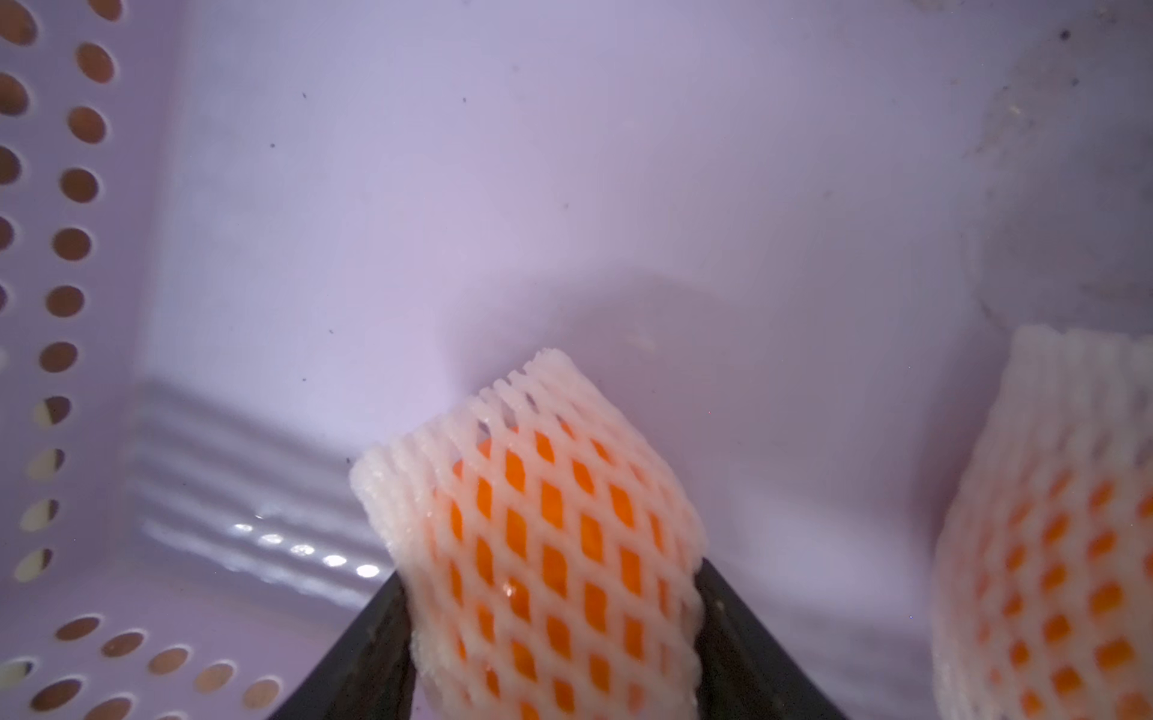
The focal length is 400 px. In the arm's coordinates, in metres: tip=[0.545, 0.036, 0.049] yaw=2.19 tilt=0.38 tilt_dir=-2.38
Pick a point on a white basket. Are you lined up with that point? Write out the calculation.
White basket: at (770, 203)
Going straight down, the gripper lands at: (559, 583)
Error right in the picture ≈ 0.055 m
Error up in the picture ≈ 0.087 m
Picture right, in the arm's axes = (cos(yaw), sin(yaw)) = (cos(2.19), sin(2.19)) = (-0.580, 0.814)
Picture up, in the arm's axes = (-sin(yaw), cos(yaw)) = (-0.814, -0.580)
Move = error right × picture right + error up × picture up = 0.055 × (-0.580, 0.814) + 0.087 × (-0.814, -0.580) = (-0.103, -0.006) m
New position = tip + move = (0.545, 0.036) + (-0.103, -0.006) = (0.442, 0.030) m
Length of the move = √((-0.103)² + (-0.006)²) = 0.103 m
Lined up (within 0.02 m)? 0.103 ≥ 0.02, so no
